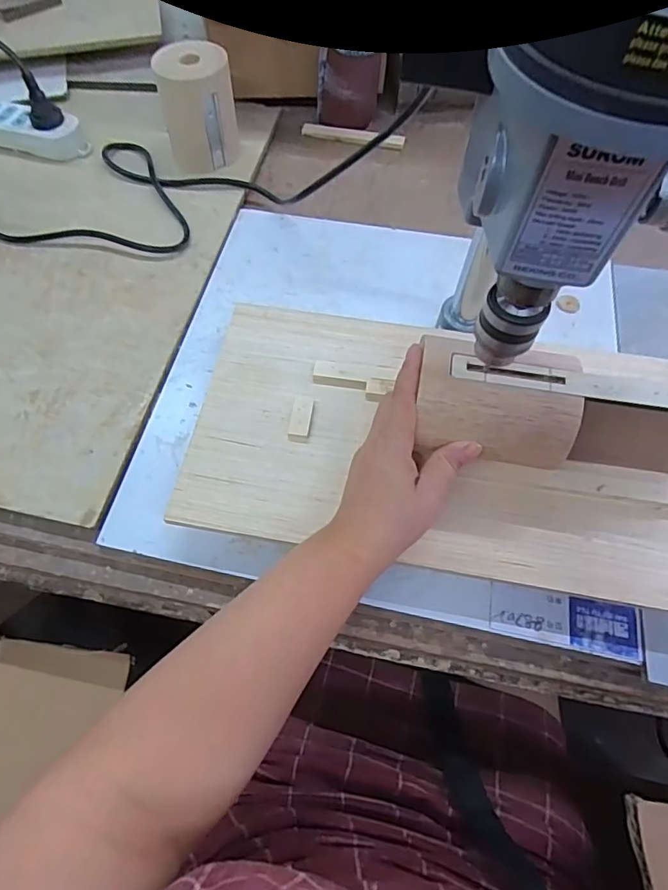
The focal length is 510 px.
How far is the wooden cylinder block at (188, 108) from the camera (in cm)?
57.8
